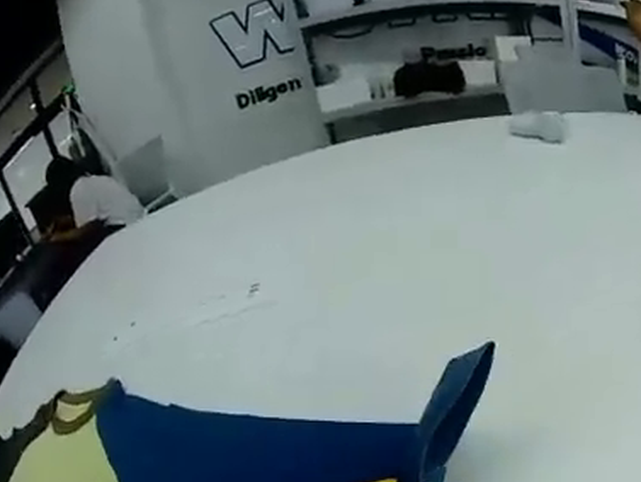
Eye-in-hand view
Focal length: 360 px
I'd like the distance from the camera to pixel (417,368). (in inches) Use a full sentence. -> From where the picture was taken, pixel (417,368) is about 9.2 inches away.
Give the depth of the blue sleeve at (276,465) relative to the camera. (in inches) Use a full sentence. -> The z-distance from the camera to the blue sleeve at (276,465) is 7.7 inches.
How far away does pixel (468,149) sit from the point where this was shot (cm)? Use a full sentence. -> Pixel (468,149) appears at a camera distance of 62.5 centimetres.
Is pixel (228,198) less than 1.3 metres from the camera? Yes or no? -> yes
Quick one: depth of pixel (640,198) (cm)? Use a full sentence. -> The z-distance from the camera to pixel (640,198) is 33.6 centimetres.
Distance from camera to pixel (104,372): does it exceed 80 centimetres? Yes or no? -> no
